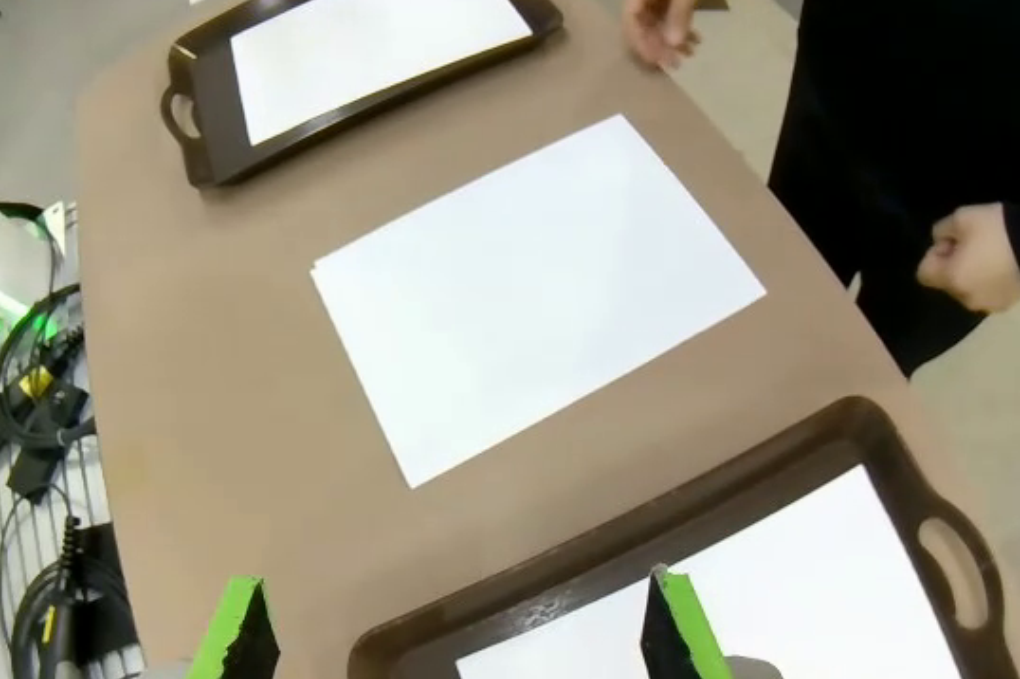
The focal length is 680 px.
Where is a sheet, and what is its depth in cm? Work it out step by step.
Location: (571, 266)
Edge pixels: (358, 378), (695, 199)
Apparent size = √((695 − 358)² + (378 − 199)²) = 382 px
True size ≈ 30.0 cm
Depth = focal length × true size ÷ apparent size = 680 × 30.0 ÷ 382 = 53.4 cm
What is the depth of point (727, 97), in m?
1.621
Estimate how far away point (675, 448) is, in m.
0.441
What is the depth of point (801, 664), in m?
0.364
